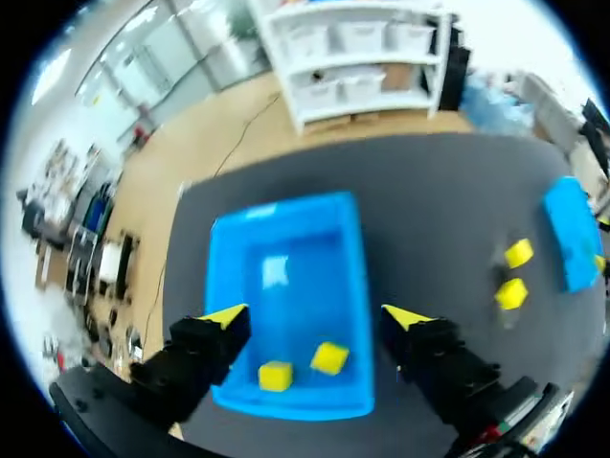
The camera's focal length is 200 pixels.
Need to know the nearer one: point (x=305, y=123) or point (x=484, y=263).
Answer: Point (x=484, y=263)
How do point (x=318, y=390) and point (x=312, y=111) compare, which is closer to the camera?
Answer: Point (x=318, y=390)
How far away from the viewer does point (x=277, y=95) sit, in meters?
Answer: 1.78 m
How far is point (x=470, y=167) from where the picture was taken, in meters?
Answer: 0.26 m
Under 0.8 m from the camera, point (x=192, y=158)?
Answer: No
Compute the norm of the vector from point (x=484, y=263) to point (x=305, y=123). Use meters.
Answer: 1.51 m
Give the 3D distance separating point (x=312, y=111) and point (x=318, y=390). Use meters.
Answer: 1.51 m
